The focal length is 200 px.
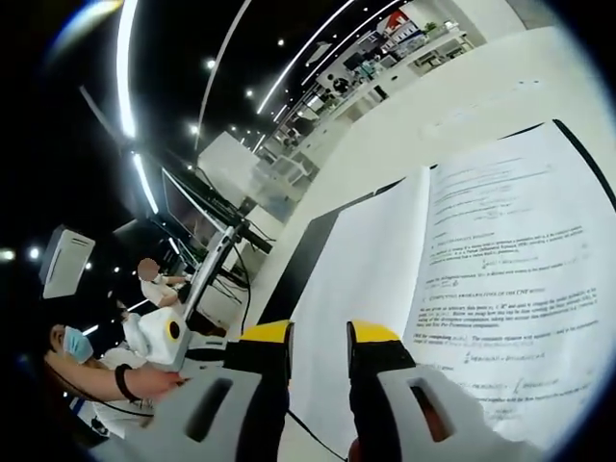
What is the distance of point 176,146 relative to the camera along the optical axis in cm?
310.6

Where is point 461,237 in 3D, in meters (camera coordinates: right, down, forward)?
(0.115, 0.001, 0.131)

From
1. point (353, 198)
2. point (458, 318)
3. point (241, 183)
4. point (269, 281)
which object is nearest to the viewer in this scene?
point (458, 318)

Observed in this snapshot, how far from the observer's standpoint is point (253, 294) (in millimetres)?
463

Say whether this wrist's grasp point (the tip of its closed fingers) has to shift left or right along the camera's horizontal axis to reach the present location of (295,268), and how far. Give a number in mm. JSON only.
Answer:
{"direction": "left", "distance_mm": 42}

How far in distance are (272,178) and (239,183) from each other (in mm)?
922

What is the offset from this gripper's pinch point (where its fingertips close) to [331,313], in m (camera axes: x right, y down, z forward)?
(0.013, 0.022, 0.084)

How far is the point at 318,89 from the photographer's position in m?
4.079

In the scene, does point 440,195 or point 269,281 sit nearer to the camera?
point 440,195

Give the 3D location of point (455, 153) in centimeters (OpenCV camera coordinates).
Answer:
(17.0, -10.0, 18.9)

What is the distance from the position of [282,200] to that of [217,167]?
167.4 centimetres

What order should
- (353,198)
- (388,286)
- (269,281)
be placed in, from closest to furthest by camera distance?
(388,286)
(353,198)
(269,281)

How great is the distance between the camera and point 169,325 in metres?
0.173

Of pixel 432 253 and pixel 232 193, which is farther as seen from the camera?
pixel 232 193

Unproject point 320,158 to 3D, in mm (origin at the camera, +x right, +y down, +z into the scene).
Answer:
(58, -1068, 2671)

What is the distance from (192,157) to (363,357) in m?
5.028

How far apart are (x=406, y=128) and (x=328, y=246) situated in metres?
0.312

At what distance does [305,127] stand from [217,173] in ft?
7.435

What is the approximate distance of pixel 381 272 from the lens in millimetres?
188

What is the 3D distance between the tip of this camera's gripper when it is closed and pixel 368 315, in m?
0.060

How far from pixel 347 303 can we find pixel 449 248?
114 mm

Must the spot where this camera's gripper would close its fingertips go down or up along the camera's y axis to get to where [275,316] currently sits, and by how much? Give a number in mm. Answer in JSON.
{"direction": "down", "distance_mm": 69}

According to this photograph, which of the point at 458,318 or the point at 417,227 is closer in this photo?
the point at 458,318

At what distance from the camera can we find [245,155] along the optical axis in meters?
4.193

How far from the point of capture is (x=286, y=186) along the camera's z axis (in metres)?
3.481

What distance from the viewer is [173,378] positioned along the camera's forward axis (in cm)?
16.2

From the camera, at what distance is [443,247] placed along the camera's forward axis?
0.142m
